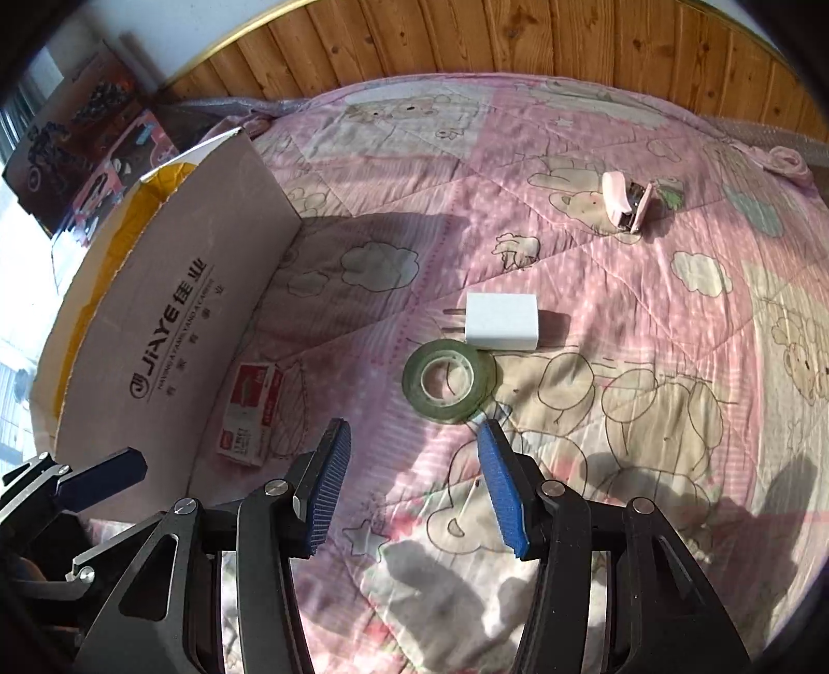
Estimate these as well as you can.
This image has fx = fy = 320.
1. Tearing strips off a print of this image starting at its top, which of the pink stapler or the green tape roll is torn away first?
the pink stapler
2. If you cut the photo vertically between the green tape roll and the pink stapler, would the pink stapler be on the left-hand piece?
no
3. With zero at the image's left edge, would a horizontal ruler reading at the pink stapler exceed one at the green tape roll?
yes
